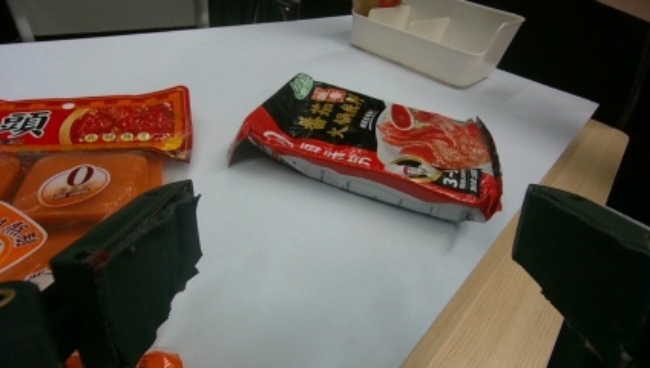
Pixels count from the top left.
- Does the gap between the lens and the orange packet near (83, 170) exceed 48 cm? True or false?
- false
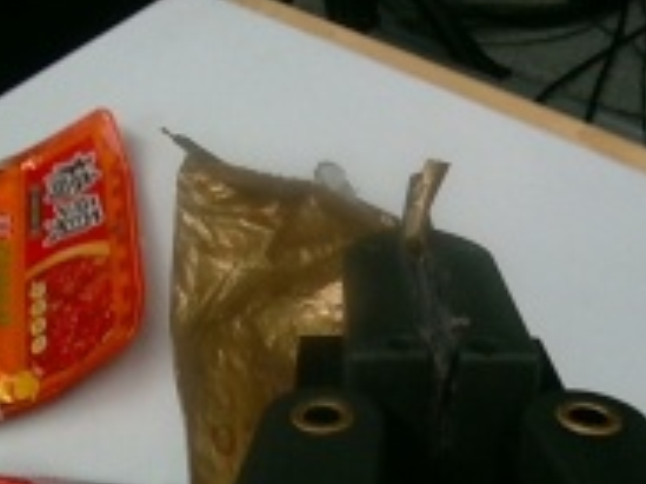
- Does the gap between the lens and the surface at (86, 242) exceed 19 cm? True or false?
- true
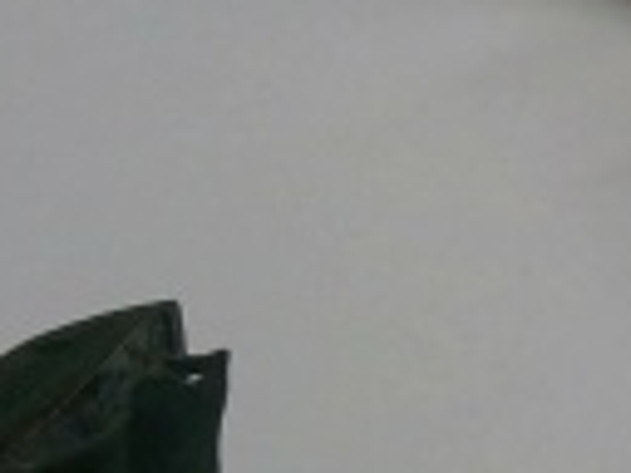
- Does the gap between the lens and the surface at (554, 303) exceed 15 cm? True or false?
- true
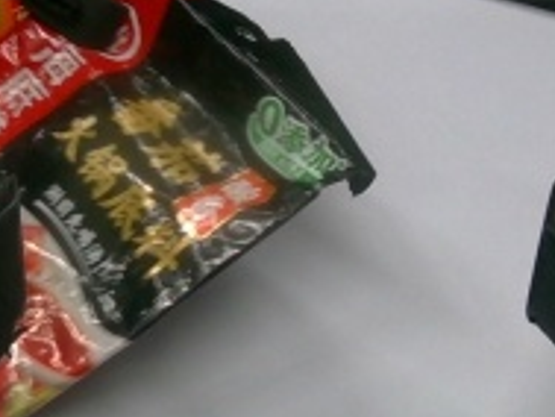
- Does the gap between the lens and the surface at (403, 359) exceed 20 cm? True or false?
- true
